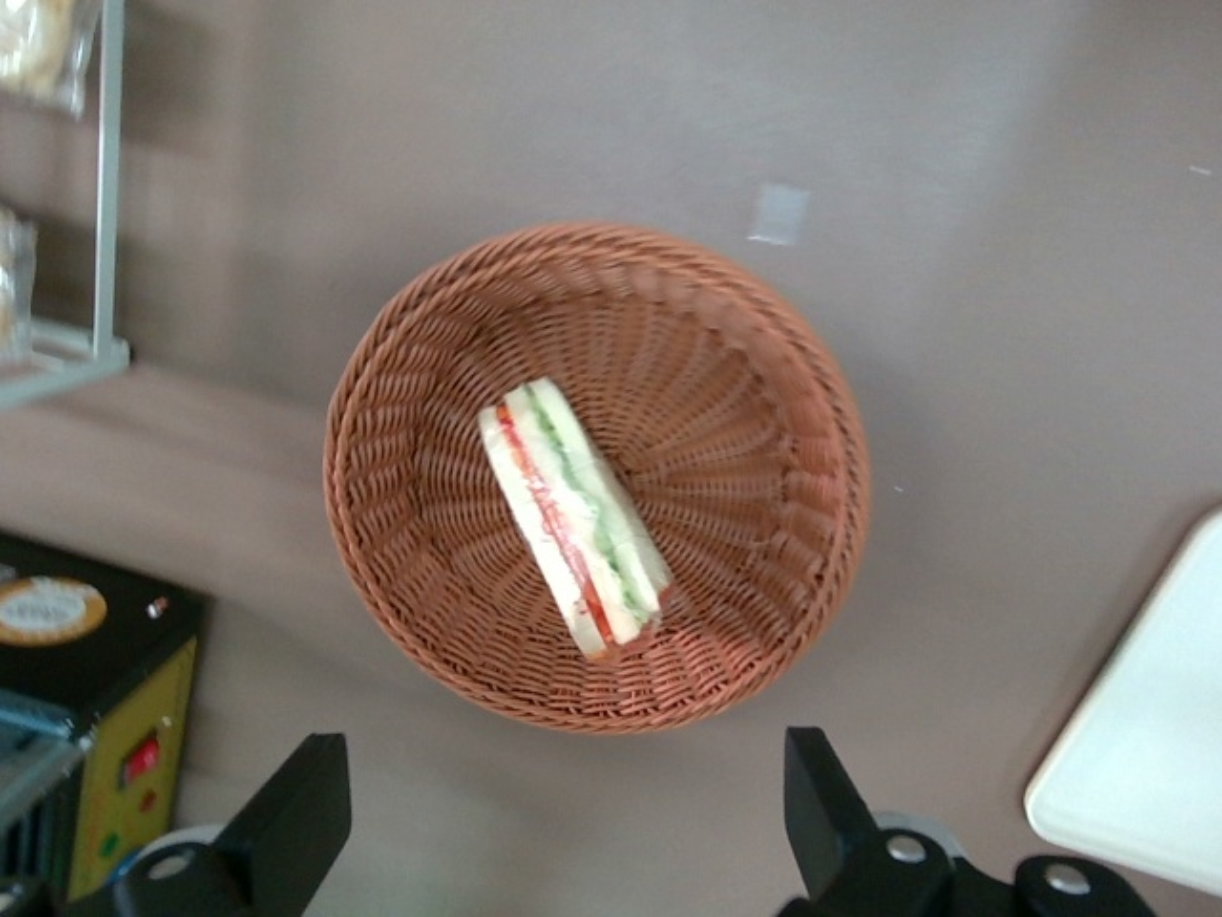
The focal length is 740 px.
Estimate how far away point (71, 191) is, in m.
0.416
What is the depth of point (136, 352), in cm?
44.7
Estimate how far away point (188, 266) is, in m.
0.427
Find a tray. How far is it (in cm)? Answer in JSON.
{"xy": [1146, 747], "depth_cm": 49.1}
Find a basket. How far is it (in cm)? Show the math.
Pixel: (390, 363)
Edges: (323, 479), (867, 479)
Apparent span = 867 - 323 = 544 px
True span ~ 29.5 cm
Distance = focal length * true span / apparent span = 740 * 29.5 / 544 = 40.1 cm
